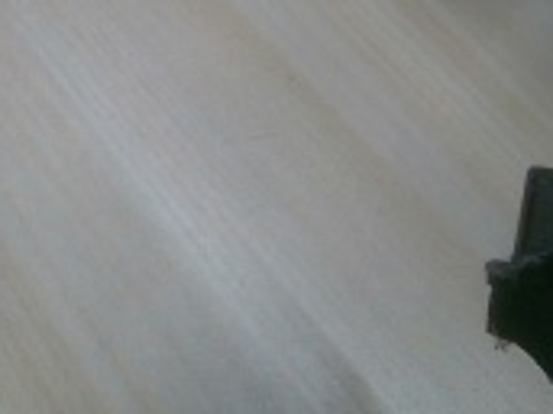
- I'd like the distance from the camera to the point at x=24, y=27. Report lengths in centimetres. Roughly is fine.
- 17 centimetres
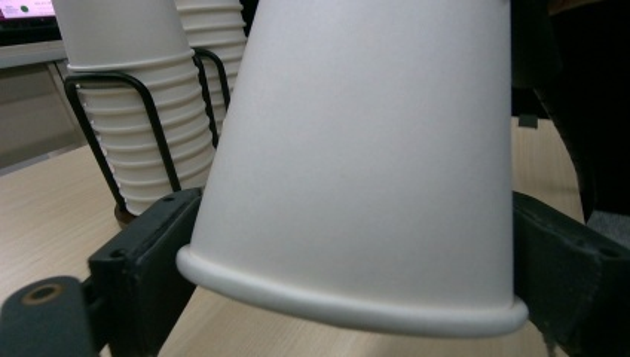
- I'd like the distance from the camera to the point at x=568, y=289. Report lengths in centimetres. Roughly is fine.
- 6 centimetres
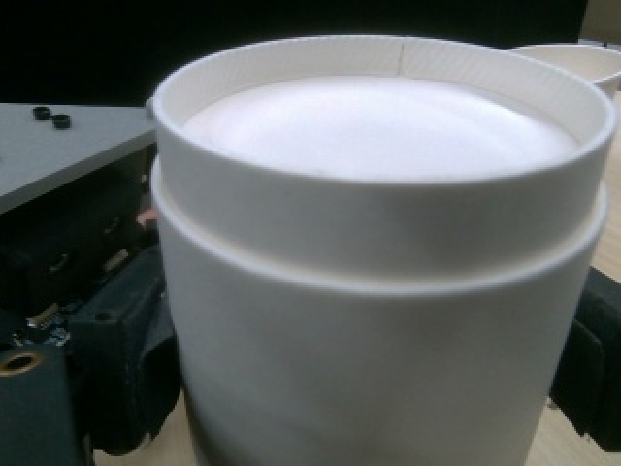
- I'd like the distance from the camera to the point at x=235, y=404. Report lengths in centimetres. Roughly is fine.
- 6 centimetres
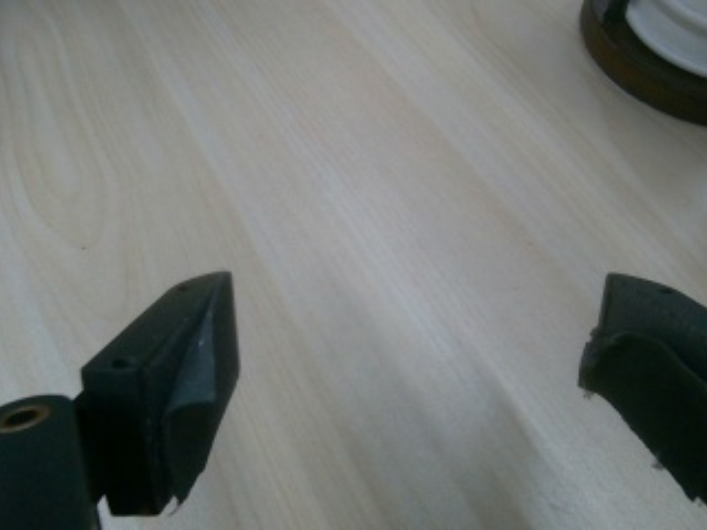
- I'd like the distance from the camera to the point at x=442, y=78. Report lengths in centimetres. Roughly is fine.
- 20 centimetres
